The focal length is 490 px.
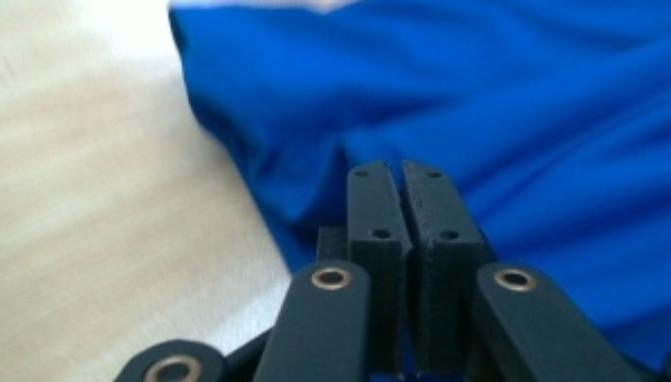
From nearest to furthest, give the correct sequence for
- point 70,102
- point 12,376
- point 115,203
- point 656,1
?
point 12,376 → point 115,203 → point 70,102 → point 656,1

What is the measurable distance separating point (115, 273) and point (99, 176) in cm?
3.7

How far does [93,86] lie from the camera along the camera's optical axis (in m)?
0.18

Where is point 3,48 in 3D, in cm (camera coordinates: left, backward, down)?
(13.4, -19.7, -5.8)

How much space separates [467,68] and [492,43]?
0.02 meters

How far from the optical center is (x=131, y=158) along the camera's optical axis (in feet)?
0.55

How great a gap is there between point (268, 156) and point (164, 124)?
5.4 centimetres

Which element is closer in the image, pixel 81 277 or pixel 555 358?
pixel 555 358

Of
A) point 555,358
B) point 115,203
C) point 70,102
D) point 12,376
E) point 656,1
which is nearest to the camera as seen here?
point 555,358

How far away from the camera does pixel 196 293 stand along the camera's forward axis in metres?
0.14

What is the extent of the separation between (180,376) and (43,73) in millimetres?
174

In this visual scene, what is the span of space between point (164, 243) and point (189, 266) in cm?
1.1

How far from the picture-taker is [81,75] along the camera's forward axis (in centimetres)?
18.9

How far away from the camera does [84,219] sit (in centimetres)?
15.4

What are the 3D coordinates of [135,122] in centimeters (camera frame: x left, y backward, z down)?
(7.1, -17.5, -2.5)

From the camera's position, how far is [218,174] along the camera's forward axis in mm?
163

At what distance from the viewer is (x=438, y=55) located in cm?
17.9

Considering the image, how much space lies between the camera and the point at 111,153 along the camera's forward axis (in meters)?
0.17

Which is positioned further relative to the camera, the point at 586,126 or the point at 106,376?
the point at 586,126

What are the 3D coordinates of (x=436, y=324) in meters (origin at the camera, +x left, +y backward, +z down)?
(-0.016, -0.079, 0.022)

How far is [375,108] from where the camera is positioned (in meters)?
0.16

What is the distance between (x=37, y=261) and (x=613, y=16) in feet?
0.75

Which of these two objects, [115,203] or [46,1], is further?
[46,1]
